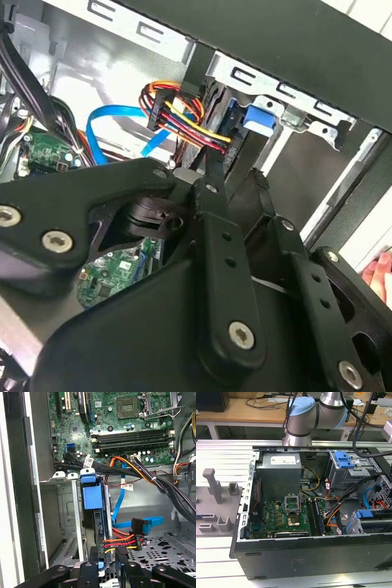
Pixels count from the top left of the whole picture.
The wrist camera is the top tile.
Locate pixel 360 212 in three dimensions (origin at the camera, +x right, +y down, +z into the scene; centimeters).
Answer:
(9.8, 1.0, 18.7)

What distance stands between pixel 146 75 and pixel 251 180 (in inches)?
8.41

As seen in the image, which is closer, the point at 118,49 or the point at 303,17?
the point at 303,17

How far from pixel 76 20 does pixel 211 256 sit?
0.293 metres

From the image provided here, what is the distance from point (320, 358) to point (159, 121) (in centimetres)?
15.4

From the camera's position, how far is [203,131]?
0.601 ft

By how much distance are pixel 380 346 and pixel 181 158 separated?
20.8 cm

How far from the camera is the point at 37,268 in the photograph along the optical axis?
0.063 meters

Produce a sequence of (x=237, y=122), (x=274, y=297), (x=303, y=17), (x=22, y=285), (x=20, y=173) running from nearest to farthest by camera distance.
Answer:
(x=22, y=285) < (x=274, y=297) < (x=303, y=17) < (x=237, y=122) < (x=20, y=173)

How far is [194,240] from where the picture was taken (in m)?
0.094

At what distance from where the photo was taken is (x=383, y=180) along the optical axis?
177 mm

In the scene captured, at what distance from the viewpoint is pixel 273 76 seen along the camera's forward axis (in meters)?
0.154

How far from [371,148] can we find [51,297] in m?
0.172

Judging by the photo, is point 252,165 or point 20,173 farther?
point 20,173

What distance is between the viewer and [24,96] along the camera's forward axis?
0.201 m

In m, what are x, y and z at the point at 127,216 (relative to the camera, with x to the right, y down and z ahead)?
(-0.022, 0.007, 0.104)

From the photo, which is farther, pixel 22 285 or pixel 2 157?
pixel 2 157

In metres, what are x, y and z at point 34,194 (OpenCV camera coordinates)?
(-0.038, 0.000, 0.077)

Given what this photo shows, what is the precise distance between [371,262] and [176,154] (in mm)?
325

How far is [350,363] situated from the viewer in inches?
2.63

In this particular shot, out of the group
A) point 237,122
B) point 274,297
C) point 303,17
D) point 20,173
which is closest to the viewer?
point 274,297

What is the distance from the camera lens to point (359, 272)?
0.443 metres

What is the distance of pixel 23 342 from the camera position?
6.3 centimetres
